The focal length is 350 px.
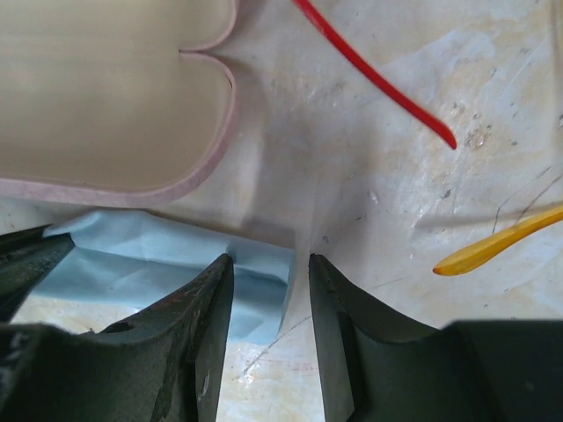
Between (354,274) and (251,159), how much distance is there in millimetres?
67

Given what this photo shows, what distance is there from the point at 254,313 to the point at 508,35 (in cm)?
14.3

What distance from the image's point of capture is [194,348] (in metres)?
0.077

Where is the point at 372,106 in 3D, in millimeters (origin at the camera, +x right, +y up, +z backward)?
(33, 39, -124)

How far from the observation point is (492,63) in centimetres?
11.2

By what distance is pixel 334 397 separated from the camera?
8.8 cm

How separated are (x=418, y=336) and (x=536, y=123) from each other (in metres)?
0.096

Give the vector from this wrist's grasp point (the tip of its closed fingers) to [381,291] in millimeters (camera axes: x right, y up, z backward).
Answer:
(48, -14, -2)

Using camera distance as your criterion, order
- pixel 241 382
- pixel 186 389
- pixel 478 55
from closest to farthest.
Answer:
pixel 186 389
pixel 478 55
pixel 241 382

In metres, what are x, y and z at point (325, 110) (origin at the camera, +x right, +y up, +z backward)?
(0.016, 0.038, -0.128)

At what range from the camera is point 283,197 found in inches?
5.65

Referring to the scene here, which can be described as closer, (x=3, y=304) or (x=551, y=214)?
(x=551, y=214)

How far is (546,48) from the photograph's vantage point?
0.108m

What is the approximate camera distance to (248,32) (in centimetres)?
12.3

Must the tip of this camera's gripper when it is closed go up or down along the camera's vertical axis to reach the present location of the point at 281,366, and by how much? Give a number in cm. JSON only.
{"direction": "down", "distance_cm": 5.9}

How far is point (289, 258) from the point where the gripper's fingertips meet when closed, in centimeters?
0.8

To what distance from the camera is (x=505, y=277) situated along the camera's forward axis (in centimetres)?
13.8

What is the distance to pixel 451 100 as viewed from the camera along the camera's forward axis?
0.389 feet

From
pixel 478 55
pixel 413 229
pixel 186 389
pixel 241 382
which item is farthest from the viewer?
pixel 241 382

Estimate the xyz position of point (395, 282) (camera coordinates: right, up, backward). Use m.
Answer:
(0.049, -0.030, -0.148)

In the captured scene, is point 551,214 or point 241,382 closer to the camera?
point 551,214

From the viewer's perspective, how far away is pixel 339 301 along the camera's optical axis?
9.2 centimetres

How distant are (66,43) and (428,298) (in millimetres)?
183

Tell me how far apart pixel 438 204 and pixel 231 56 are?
96 mm

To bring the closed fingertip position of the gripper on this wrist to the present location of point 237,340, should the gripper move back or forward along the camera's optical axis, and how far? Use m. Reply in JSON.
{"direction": "forward", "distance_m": 0.025}

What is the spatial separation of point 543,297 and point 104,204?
16.7cm

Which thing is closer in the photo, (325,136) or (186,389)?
(186,389)
